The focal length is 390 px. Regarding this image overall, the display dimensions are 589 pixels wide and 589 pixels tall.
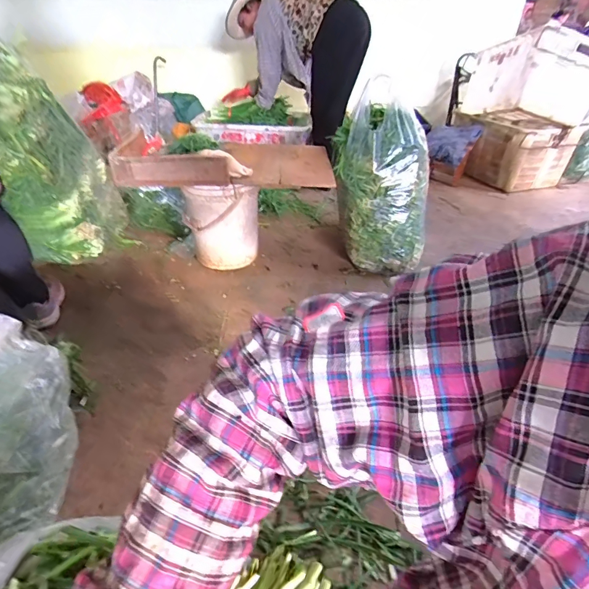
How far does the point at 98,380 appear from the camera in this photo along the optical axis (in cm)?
113.3

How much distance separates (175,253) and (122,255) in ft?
0.786

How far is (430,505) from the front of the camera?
0.707ft

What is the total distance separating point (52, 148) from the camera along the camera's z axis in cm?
111.4

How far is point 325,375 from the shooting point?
0.806 ft

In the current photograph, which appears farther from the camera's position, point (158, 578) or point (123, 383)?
point (123, 383)

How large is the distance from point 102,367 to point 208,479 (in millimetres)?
1078

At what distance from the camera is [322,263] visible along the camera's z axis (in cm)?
181.1

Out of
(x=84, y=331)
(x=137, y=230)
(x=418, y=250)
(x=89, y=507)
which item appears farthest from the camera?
(x=137, y=230)

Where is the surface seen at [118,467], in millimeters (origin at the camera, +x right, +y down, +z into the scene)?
(-436, 428, 943)

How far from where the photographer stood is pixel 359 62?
2504 mm

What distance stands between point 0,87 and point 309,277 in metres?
1.202

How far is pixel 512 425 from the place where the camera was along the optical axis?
172 millimetres

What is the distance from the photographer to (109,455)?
967 millimetres

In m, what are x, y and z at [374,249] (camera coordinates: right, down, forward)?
(0.332, -0.186, 1.670)

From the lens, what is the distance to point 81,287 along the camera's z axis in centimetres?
152.0

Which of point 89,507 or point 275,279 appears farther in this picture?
point 275,279

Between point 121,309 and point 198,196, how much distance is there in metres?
0.520

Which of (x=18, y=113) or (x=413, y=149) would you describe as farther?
(x=413, y=149)

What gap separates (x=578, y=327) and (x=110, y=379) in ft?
3.966

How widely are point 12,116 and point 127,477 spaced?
95.2 centimetres

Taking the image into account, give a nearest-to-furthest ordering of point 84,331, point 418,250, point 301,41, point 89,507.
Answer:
1. point 89,507
2. point 84,331
3. point 418,250
4. point 301,41

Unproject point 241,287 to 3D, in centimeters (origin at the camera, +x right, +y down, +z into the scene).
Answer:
(-22.1, -2.7, 163.2)
